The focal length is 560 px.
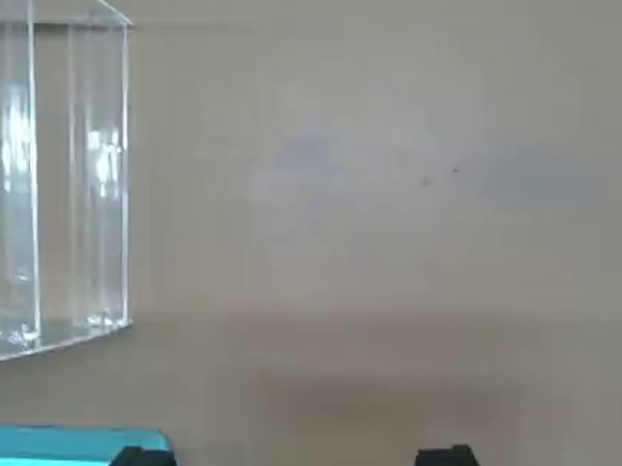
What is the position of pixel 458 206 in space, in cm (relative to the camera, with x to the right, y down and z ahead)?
(15.2, -2.7, 57.1)

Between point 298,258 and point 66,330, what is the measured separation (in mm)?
258

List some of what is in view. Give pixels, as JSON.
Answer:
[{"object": "clear rack", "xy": [6, 168]}]

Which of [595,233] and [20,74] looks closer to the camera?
[595,233]

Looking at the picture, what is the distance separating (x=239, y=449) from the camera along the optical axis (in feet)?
1.957

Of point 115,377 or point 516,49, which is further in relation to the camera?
point 115,377

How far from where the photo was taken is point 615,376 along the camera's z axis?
564mm

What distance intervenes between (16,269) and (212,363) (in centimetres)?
23.2

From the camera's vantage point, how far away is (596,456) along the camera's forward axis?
0.568 m

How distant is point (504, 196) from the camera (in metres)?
0.567

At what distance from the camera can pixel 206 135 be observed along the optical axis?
0.588 m

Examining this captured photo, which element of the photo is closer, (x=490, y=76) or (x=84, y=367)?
(x=490, y=76)

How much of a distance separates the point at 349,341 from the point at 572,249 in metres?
0.250

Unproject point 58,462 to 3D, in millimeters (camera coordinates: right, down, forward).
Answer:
(-246, 224, 532)

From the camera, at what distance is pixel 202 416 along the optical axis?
59.8 cm

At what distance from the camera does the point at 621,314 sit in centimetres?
56.2

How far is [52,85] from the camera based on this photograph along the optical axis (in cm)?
59.7

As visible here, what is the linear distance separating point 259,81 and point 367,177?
0.481 ft
